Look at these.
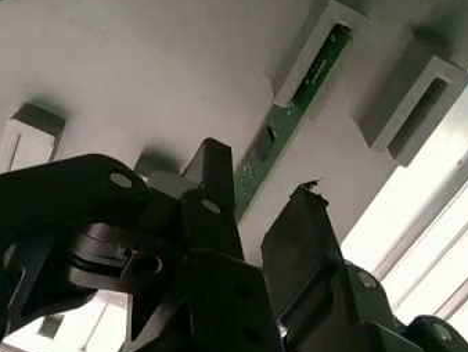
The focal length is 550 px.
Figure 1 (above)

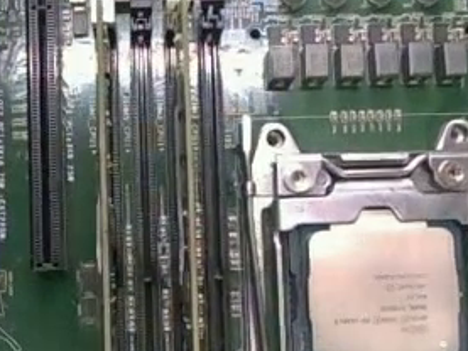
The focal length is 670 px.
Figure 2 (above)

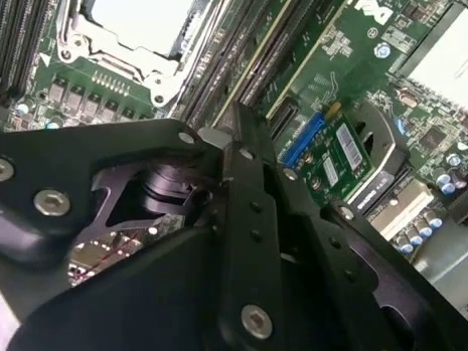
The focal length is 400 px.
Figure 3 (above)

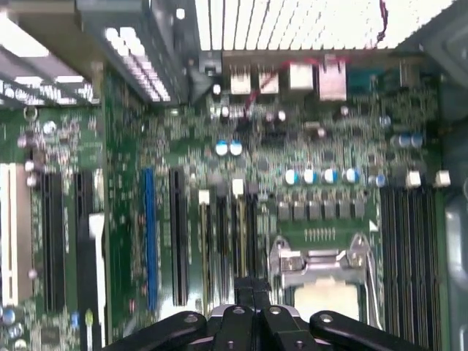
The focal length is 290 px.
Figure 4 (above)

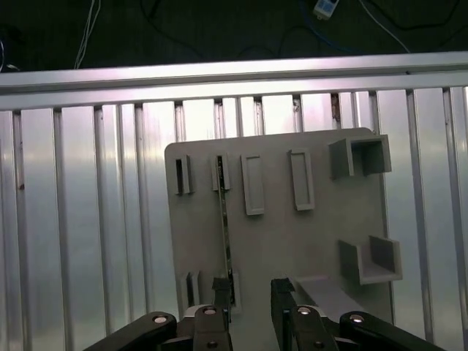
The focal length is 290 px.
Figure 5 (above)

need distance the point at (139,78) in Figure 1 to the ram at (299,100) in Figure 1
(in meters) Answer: 0.058 meters
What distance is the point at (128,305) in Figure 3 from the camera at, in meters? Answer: 0.064 meters
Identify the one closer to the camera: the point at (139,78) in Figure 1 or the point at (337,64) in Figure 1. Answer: the point at (337,64) in Figure 1
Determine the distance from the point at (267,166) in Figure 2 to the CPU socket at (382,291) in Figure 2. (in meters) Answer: 0.049 meters
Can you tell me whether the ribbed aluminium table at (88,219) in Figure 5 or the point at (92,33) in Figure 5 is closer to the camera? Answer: the ribbed aluminium table at (88,219) in Figure 5
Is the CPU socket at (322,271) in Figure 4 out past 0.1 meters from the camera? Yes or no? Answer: yes
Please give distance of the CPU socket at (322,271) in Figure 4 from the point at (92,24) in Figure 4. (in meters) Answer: 0.183 meters
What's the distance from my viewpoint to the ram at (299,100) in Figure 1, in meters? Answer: 0.181 meters
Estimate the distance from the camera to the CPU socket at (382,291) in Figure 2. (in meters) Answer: 0.196 meters
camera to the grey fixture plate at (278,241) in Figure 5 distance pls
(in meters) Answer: 0.280 meters
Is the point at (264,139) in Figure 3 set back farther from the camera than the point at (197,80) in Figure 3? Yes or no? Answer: no
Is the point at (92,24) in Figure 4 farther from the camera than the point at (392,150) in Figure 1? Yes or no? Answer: no
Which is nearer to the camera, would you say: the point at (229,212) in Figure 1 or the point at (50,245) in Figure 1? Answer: the point at (50,245) in Figure 1
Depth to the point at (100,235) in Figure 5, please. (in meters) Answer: 0.282 meters
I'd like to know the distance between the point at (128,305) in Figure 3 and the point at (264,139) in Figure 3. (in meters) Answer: 0.093 meters
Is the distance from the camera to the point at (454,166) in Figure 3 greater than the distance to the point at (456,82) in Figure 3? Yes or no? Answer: yes
